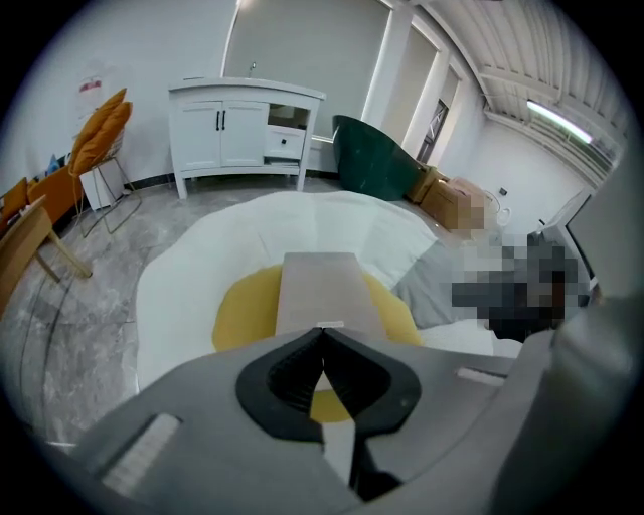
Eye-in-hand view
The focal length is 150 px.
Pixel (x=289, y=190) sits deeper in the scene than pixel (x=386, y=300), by 87 centimeters.
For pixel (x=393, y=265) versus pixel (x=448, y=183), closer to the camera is pixel (x=393, y=265).
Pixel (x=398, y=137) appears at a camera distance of 172 centimeters.
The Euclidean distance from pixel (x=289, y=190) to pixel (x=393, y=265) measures 108 centimeters.
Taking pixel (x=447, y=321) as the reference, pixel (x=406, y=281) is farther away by 10 centimeters.
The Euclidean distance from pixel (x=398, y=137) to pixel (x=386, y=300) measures 252 centimeters.
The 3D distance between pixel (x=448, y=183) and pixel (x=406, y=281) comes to 206 centimeters.
